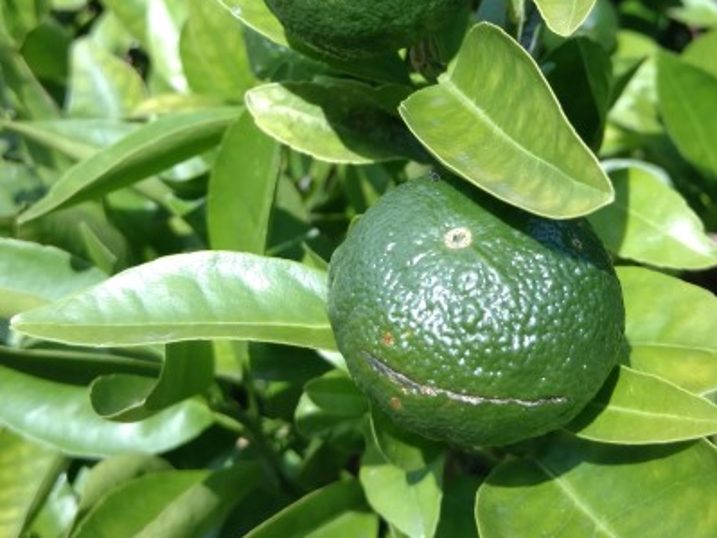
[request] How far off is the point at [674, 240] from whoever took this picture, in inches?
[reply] Somewhere near 13.8 inches.
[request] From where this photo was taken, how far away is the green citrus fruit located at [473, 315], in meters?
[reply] The camera is 0.292 meters from the green citrus fruit located at [473, 315].
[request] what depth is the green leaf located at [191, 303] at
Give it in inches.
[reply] Somewhere near 12.4 inches.
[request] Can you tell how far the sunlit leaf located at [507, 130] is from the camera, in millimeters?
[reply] Depth: 300 millimeters.
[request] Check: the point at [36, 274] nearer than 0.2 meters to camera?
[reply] no
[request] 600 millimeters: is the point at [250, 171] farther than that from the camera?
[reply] no
